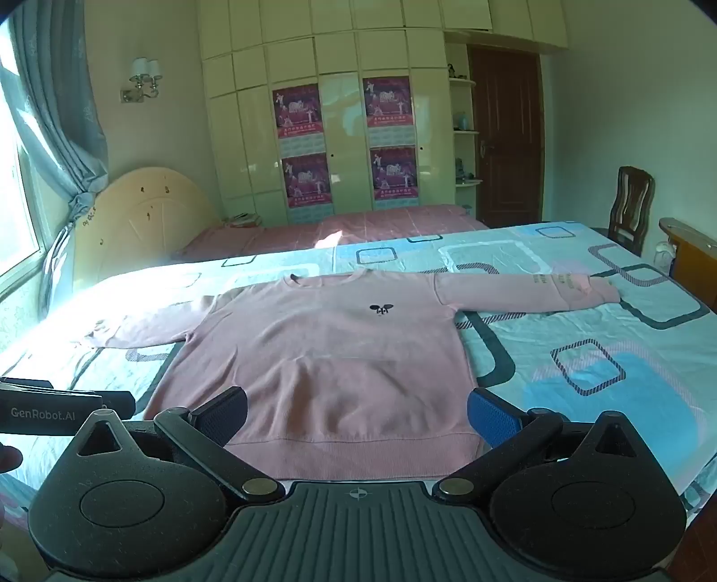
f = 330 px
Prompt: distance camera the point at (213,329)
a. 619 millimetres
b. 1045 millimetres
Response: a

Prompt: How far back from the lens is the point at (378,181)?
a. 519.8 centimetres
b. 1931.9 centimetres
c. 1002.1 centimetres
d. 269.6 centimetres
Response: d

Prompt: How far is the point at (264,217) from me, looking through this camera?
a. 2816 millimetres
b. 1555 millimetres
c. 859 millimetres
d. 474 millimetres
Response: a

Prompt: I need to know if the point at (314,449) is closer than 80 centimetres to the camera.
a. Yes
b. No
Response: a

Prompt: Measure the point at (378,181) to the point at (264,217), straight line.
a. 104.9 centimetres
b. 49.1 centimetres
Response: a

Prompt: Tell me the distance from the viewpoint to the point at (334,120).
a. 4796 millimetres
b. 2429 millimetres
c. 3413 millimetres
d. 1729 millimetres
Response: b

